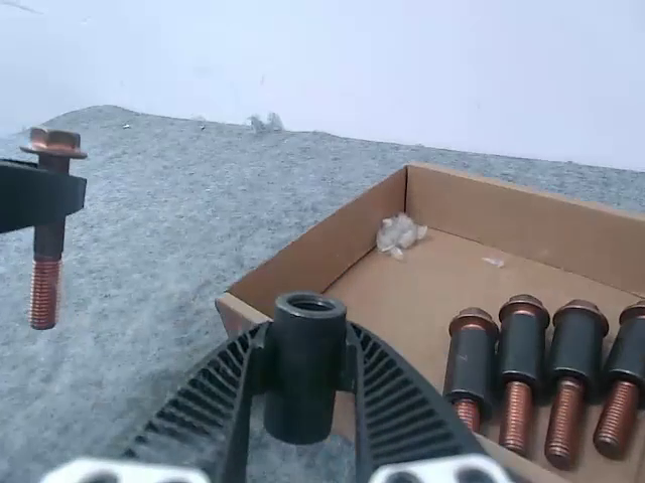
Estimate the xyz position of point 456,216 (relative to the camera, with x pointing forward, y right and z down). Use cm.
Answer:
(28.7, 8.6, -1.4)

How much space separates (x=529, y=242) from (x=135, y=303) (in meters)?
0.237

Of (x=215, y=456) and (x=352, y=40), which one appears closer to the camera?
(x=215, y=456)

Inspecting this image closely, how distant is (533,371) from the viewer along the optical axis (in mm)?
194

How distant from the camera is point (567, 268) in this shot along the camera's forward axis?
0.841 feet

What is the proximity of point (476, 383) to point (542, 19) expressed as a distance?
276 millimetres

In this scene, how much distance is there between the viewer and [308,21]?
0.420 meters

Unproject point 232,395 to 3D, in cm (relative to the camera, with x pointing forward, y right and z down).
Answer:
(9.7, -1.8, 3.3)

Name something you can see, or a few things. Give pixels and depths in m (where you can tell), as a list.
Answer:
- box [403, 293]: 0.265 m
- bolt [46, 257]
- sleeve [305, 372]: 0.120 m

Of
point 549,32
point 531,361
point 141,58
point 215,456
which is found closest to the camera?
point 215,456

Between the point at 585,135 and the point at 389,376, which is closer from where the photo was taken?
the point at 389,376

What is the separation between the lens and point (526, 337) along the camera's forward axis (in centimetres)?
20.9

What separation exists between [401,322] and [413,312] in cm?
1.0

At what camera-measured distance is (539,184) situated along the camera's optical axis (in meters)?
0.358

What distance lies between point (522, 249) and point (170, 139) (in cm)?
41.0

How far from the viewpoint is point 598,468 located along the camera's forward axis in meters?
0.173

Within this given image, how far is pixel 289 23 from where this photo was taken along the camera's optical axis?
1.415 feet

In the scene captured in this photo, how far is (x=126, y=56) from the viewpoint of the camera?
1.863 ft
